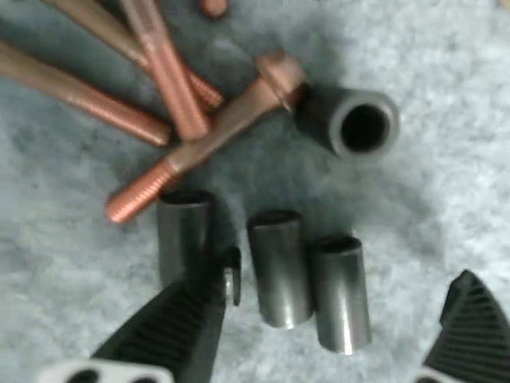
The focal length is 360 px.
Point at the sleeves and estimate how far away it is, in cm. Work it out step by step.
Pixel: (279, 266)
Opposite edges: (272, 210), (288, 328)
Span in the image = √((288 − 272)² + (328 − 210)²) = 119 px
True span ≈ 3.8 cm
Depth = focal length × true span ÷ span in the image = 360 × 3.8 ÷ 119 = 11.5 cm
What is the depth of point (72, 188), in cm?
11.8
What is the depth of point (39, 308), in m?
0.126
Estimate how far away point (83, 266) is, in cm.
12.3
